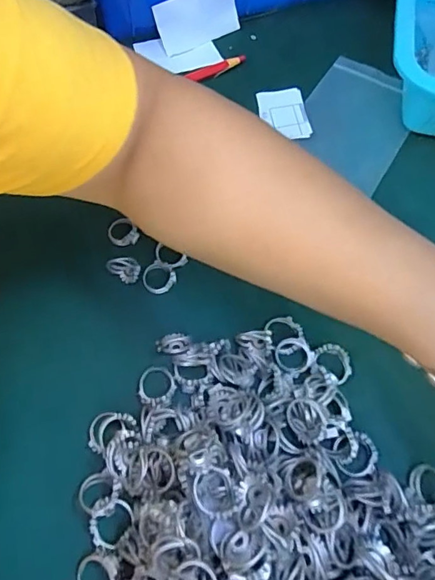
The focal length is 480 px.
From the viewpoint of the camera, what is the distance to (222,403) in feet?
0.929

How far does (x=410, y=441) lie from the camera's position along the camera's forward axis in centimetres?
32.0

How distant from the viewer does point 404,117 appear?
1.230 ft

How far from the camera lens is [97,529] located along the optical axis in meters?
0.276

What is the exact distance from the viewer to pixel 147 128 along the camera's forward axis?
217mm

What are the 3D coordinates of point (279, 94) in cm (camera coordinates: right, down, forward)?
(5.0, -16.9, 38.5)

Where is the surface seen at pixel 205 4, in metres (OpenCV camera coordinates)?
(-0.010, -0.258, 0.382)

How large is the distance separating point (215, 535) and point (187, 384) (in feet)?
0.240

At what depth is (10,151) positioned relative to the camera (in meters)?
0.174

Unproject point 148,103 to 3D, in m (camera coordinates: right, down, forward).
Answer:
(-0.034, -0.094, 0.217)

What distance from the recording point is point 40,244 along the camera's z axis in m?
0.326

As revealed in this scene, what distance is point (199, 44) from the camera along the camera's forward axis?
405 millimetres

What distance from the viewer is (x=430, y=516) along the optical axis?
0.921ft
